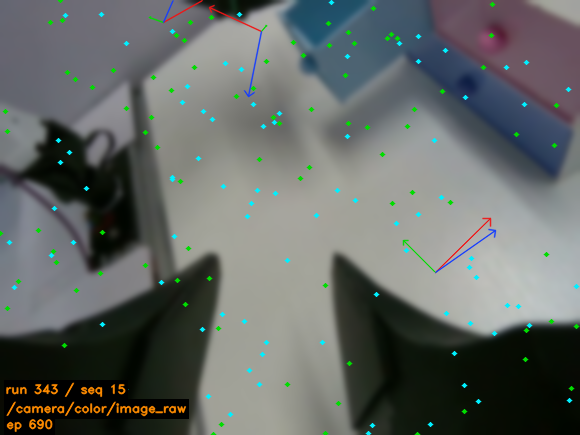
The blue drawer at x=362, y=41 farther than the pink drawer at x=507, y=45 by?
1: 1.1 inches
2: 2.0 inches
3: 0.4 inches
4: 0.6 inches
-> 2
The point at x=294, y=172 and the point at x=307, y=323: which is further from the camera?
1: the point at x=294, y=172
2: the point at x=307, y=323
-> 1
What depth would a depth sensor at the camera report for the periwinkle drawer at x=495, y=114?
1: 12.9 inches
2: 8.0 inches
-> 1
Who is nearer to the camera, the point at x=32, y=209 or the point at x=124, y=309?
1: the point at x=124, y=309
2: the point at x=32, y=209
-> 1
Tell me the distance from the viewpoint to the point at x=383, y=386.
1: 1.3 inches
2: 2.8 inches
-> 2
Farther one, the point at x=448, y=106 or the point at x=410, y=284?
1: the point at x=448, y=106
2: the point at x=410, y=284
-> 1
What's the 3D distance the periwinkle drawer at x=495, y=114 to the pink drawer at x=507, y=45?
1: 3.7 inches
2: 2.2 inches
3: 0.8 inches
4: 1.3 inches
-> 1
